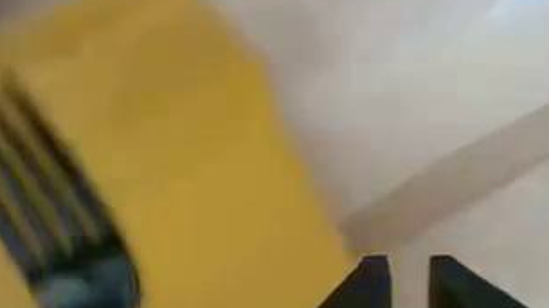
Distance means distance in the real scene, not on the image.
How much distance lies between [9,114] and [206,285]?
6.5 cm

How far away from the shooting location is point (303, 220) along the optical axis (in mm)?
156

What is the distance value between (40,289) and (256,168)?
62 millimetres

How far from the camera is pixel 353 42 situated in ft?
0.535

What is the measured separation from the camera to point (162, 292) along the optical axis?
0.506 ft

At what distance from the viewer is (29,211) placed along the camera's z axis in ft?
0.504

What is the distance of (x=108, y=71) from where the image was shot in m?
0.156

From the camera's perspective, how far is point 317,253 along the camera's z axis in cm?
15.5

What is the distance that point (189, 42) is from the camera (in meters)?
0.158

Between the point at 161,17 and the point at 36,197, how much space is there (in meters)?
0.055

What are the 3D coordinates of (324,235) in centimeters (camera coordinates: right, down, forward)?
(1.4, 2.2, 15.6)

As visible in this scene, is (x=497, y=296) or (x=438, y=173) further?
(x=438, y=173)

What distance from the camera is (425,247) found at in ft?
0.532

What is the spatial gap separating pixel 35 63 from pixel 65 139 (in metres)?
0.020

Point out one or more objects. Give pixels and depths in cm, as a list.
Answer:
- dark fork [36, 204]: 15.4 cm

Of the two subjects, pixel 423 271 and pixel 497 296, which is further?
pixel 423 271

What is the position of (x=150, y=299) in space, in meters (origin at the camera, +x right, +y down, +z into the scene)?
(-0.032, 0.038, 0.154)
